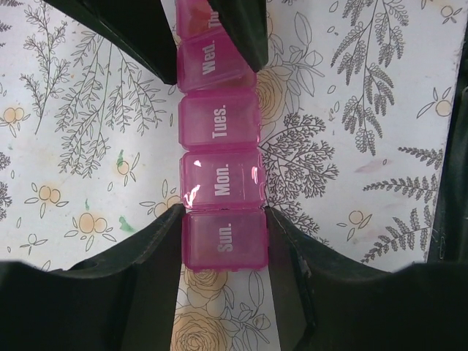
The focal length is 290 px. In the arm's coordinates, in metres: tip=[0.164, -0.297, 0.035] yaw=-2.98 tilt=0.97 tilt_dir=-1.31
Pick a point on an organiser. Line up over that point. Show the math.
Organiser: pixel (219, 121)
Spot straight below the gripper: (225, 212)
Gap right in the picture: about 0.000 m
Gap up in the picture: about 0.044 m
Picture right, in the arm's axes = (cos(yaw), sin(yaw)) = (cos(-2.98), sin(-2.98)) = (-0.987, -0.161)
Picture up, in the arm's axes = (-sin(yaw), cos(yaw)) = (0.161, -0.987)
Move = gap right * picture right + gap up * picture up = 0.000 * (-0.987, -0.161) + 0.044 * (0.161, -0.987) = (0.007, -0.043) m
Target = tip + move = (0.164, -0.297) + (0.007, -0.043) = (0.171, -0.340) m
Length of the move = sqrt(0.007^2 + (-0.043)^2) = 0.044 m
Lined up before moving (within 0.02 m)? 0.044 >= 0.02, so no
